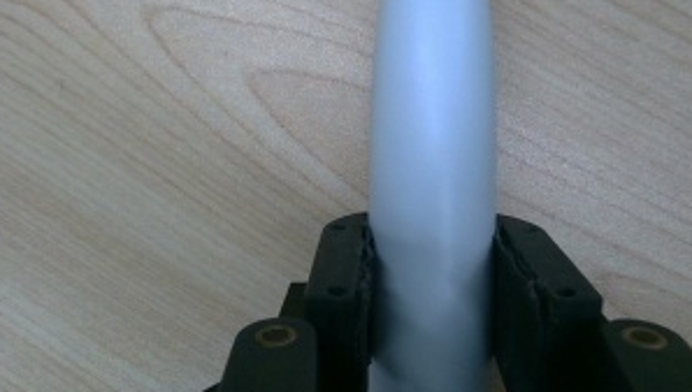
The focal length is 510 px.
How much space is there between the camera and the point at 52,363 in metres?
0.121

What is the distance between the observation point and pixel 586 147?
10.6 cm

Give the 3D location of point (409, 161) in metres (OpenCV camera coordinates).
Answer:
(0.010, -0.005, 0.080)

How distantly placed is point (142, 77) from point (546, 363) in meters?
0.104

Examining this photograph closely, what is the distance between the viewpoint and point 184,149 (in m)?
0.118

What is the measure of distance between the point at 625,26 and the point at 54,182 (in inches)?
5.24

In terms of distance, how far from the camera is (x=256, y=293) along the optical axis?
0.115m

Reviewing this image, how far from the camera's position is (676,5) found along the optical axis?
0.105m

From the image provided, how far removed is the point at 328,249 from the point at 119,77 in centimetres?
7.2

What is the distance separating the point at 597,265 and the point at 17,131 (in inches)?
5.34

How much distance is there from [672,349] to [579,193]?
0.050 metres

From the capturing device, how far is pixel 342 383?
0.238 feet

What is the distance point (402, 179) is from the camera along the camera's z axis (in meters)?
0.080

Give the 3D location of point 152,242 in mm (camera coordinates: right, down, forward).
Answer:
(-44, 11, 119)

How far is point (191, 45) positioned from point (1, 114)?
4.8cm

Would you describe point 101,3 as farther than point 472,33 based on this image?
Yes

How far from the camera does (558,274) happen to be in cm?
7.2

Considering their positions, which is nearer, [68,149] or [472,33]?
[472,33]

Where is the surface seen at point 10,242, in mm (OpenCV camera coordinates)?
(-78, 11, 123)

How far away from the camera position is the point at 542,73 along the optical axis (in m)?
0.108

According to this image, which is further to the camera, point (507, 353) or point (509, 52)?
point (509, 52)
